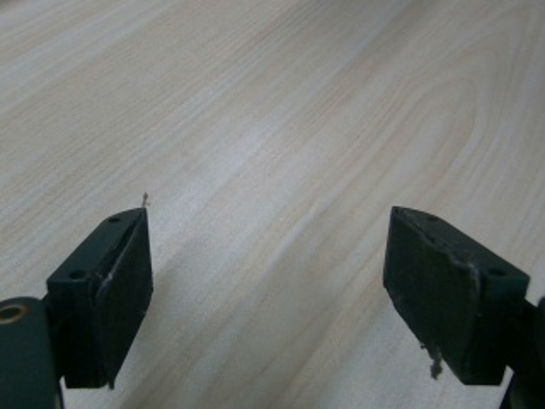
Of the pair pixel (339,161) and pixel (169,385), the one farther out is pixel (339,161).
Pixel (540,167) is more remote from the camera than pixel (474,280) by 9.5 cm.
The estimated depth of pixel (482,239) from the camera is 14.2 cm.
